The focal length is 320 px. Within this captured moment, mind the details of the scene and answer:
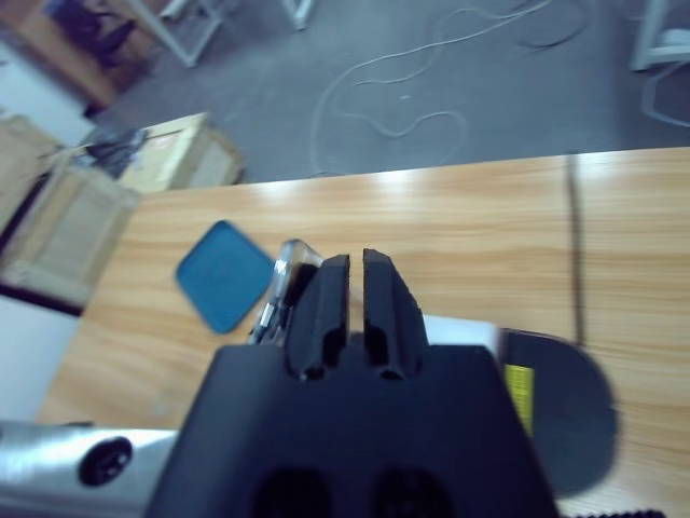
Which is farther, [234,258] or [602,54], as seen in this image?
[602,54]

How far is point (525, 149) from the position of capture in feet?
4.445

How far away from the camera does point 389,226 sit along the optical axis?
1.738 feet

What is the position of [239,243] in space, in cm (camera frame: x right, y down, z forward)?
(-23.2, -6.2, 65.4)

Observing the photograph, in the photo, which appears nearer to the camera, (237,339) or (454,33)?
(237,339)

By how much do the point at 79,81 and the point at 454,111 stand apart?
4.022 meters

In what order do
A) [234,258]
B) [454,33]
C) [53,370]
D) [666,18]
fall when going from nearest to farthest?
[234,258]
[53,370]
[666,18]
[454,33]

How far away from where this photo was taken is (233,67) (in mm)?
2789

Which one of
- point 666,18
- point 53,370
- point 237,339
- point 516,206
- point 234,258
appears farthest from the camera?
point 666,18

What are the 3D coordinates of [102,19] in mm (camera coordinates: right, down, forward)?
(-2613, -2647, 3199)

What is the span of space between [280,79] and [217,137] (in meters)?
1.320

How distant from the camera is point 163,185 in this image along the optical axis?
1216 mm

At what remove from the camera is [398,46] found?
1.995 meters

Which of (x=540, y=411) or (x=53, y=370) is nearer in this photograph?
(x=540, y=411)

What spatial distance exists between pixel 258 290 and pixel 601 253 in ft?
1.693

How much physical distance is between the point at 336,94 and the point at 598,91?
1.396 m

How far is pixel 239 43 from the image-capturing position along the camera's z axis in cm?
295.6

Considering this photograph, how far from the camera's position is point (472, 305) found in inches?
16.75

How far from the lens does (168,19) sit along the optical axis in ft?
11.733

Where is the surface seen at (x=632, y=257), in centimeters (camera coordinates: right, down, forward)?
(33.1, -1.9, 37.5)

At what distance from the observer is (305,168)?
1862 mm

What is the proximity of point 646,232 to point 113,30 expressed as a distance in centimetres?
481.0

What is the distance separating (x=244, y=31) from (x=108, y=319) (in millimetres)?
3358
